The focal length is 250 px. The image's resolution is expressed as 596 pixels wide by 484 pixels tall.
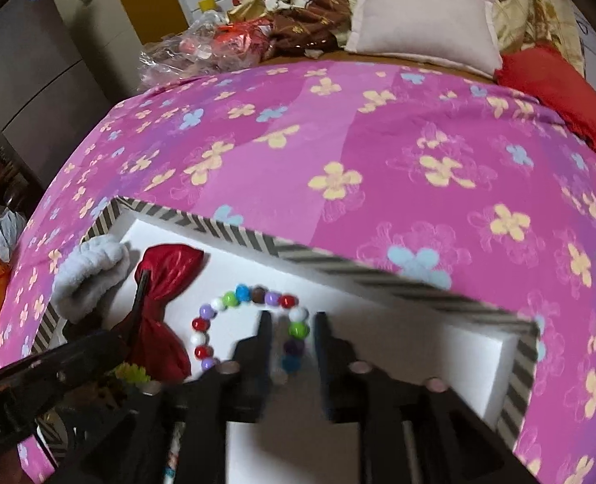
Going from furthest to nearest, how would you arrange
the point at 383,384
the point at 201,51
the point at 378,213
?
the point at 201,51
the point at 378,213
the point at 383,384

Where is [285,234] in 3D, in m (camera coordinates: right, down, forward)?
(-0.008, -0.005, 0.176)

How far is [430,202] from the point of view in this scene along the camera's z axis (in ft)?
0.551

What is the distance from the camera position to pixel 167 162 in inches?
10.76

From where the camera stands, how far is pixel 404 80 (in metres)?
0.278

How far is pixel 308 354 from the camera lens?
0.124m

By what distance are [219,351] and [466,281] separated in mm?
157

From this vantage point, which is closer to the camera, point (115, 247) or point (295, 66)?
point (115, 247)

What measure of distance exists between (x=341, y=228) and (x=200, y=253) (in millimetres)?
98

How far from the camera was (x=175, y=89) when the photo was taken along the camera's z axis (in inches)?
19.48

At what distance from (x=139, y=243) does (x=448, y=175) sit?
27.6 cm

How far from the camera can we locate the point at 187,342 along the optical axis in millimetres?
140

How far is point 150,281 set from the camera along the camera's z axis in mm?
151

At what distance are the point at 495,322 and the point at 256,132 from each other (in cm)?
27.7

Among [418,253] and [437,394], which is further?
[418,253]

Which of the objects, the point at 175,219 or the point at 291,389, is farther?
the point at 175,219

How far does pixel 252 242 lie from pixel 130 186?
240mm

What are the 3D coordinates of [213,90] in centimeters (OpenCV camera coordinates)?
(-15.7, -29.2, 40.0)

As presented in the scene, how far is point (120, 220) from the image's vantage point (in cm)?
20.2

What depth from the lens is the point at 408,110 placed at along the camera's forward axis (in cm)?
21.9

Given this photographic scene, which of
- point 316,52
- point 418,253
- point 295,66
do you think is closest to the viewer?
point 418,253

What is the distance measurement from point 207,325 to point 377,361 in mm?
101

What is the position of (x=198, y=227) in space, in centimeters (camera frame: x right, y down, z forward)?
(-6.6, -1.0, 15.9)
